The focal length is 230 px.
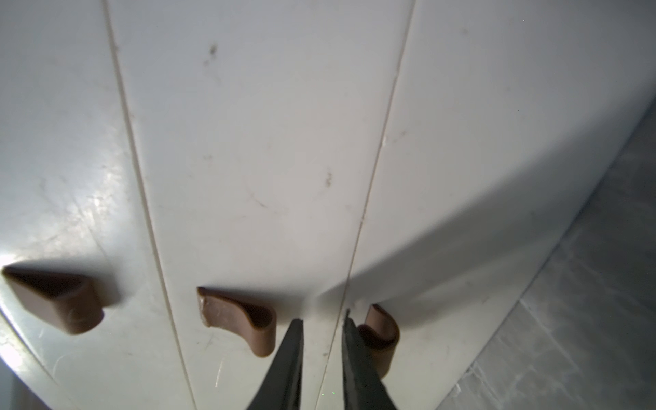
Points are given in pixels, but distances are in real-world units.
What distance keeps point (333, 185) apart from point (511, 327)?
0.10m

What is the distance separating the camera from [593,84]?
0.06 m

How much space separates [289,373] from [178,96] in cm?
8.0

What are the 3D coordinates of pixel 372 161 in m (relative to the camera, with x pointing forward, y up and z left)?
(0.073, 0.012, -0.016)

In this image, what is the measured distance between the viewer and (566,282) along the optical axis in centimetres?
8.3

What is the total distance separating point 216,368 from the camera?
127 millimetres

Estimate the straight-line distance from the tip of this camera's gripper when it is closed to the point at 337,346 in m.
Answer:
0.03

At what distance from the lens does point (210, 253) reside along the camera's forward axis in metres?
0.09

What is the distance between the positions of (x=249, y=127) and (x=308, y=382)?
137 mm

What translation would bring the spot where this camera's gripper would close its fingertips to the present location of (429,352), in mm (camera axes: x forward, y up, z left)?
(23, -22, -55)

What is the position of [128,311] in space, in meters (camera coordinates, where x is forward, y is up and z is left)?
(0.105, -0.047, 0.088)

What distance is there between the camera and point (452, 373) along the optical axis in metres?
0.13

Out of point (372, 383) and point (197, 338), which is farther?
point (197, 338)

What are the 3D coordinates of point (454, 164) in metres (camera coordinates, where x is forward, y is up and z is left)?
(0.074, 0.011, -0.043)

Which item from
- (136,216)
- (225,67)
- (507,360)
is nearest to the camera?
(225,67)

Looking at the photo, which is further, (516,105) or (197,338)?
(197,338)

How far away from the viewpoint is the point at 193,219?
3.24 inches

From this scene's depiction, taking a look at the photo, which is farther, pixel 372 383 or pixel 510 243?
pixel 510 243

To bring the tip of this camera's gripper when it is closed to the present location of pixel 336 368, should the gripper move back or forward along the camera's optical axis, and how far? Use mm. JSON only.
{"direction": "forward", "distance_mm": 32}

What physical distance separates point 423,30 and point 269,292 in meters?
0.10

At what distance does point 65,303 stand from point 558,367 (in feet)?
0.61

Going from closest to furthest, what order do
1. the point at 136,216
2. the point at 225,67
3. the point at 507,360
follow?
the point at 225,67 → the point at 136,216 → the point at 507,360

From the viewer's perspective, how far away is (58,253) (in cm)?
8.9

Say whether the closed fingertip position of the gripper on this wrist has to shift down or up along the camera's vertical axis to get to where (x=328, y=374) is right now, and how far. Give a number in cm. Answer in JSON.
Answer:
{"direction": "down", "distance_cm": 4.1}

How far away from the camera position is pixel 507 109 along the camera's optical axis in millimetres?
67

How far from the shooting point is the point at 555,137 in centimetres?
7.0

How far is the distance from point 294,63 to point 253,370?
0.467 ft
